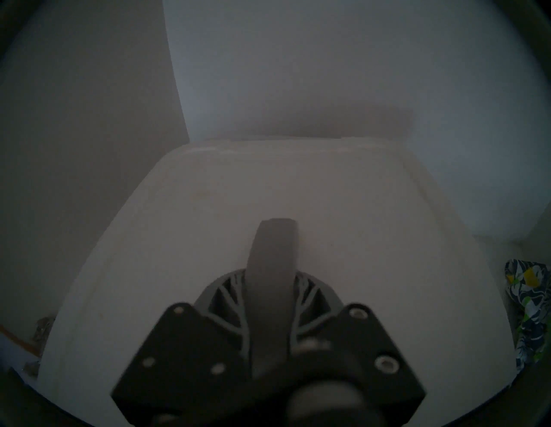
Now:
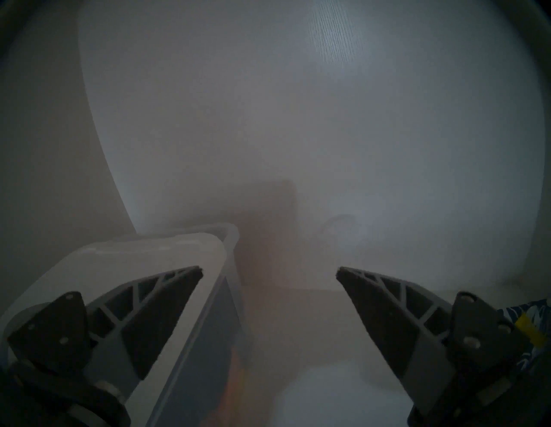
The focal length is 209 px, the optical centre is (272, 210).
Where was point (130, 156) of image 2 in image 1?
[214, 34]
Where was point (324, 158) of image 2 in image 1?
[456, 103]
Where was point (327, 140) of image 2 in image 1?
[465, 90]
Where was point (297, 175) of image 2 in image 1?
[427, 110]
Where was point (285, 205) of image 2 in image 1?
[400, 134]
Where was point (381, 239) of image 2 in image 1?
[461, 185]
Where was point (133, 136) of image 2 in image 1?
[230, 9]
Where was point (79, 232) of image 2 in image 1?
[133, 126]
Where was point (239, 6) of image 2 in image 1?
out of view
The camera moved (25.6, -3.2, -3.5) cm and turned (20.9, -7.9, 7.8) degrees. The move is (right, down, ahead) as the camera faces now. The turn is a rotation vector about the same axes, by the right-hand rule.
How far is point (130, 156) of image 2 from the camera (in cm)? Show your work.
Match in image 1: (214, 34)
Lens distortion: too large to triangulate
Estimated depth: about 46.6 cm
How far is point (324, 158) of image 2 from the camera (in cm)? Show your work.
Match in image 1: (456, 103)
Lens distortion: too large to triangulate
Estimated depth: about 34.4 cm
